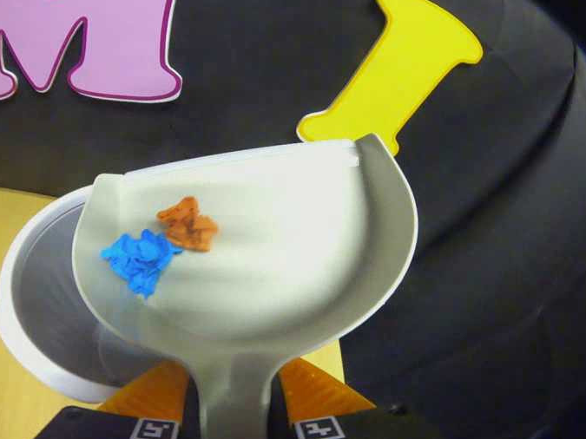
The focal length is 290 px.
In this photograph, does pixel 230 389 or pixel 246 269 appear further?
pixel 246 269

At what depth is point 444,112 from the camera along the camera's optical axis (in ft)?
1.010

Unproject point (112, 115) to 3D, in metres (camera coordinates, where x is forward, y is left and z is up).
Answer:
(0.268, 0.215, 0.153)

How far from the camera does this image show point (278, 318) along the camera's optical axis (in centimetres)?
14.1

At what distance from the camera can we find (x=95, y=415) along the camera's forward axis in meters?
0.049

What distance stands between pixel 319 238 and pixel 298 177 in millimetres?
48

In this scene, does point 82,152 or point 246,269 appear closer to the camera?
point 246,269

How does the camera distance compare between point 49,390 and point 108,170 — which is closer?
point 49,390

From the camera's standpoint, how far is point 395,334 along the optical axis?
619 mm

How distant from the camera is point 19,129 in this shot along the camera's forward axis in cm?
23.7

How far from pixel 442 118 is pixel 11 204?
0.790 m

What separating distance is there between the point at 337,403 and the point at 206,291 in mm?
103

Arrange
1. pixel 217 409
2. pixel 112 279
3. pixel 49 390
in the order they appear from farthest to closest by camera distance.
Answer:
pixel 49 390, pixel 112 279, pixel 217 409

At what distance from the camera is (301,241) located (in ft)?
0.537

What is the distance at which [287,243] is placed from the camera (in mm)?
163

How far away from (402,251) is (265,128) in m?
0.261

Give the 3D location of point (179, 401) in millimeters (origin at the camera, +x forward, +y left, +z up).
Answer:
(75, 38, -77)

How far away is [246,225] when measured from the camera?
16.8 cm

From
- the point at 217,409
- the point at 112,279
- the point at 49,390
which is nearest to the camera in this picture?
the point at 217,409

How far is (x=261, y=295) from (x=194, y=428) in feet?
0.306

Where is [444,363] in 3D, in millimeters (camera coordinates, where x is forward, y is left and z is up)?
(544, -420, -401)

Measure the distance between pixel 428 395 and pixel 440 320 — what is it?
0.263 meters

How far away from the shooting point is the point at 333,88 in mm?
283
